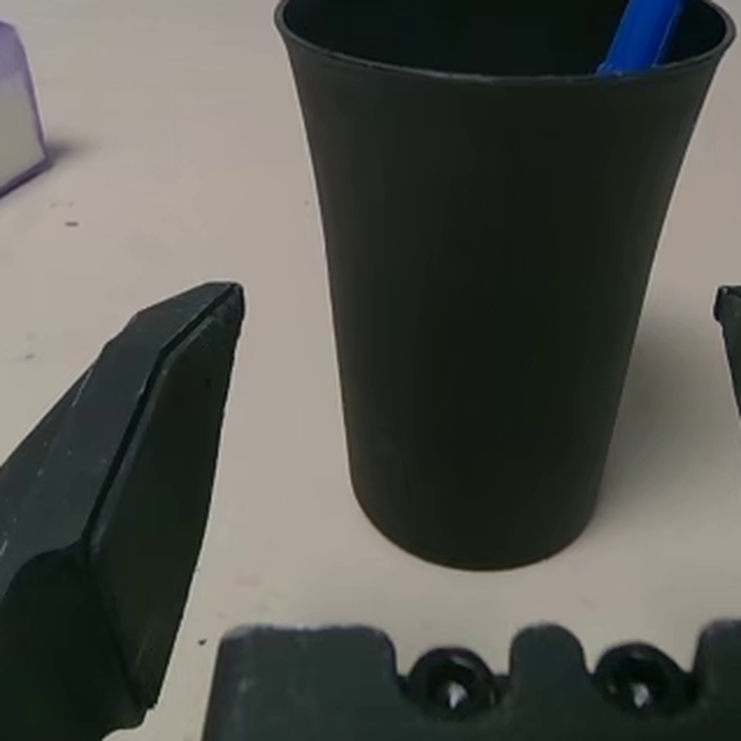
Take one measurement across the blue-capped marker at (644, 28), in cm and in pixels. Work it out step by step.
Actual span: about 1.1 cm
Edges: (620, 18), (671, 41)
Apparent span = sqrt((671 - 620)^2 + (41 - 18)^2) = 56 px
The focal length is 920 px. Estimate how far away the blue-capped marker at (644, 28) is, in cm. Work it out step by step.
Distance = focal length * actual span / apparent span = 920 * 1.1 / 56 = 18.1 cm
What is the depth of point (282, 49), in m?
0.52
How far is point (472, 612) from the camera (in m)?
0.20
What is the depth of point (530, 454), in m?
0.18
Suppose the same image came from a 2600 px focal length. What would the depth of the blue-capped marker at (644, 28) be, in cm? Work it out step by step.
Distance = focal length * actual span / apparent span = 2600 * 1.1 / 56 = 51.1 cm
